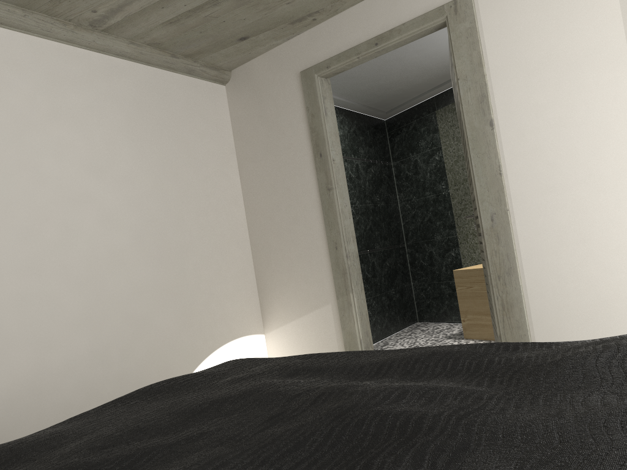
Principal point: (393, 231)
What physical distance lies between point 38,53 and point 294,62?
1656mm

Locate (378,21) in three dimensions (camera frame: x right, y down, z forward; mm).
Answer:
(-104, -1415, 3616)

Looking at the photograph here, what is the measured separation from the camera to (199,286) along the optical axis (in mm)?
4037

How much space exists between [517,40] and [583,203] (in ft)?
3.32

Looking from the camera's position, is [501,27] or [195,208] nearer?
[501,27]

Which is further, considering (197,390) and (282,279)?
(282,279)

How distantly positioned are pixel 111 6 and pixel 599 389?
3.46 meters

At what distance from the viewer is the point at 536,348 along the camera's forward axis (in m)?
1.42

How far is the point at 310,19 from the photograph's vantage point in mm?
3828

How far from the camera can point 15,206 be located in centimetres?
298

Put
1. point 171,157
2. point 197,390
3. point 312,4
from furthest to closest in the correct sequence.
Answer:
point 171,157 → point 312,4 → point 197,390

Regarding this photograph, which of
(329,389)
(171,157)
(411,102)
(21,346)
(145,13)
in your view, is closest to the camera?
(329,389)

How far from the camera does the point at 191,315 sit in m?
3.94

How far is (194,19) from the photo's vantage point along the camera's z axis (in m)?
3.55

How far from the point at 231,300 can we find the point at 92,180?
55.0 inches

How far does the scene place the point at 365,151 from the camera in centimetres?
671

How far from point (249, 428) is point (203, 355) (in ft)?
10.3

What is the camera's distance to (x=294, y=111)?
4.15 meters

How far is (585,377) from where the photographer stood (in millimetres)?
1050

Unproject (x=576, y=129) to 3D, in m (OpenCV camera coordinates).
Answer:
(1.01, -0.56, 2.96)

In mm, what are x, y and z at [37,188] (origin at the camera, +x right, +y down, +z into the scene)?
(-2066, -248, 3098)

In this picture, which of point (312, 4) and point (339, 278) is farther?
point (339, 278)

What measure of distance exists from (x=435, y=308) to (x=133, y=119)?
4.36 m
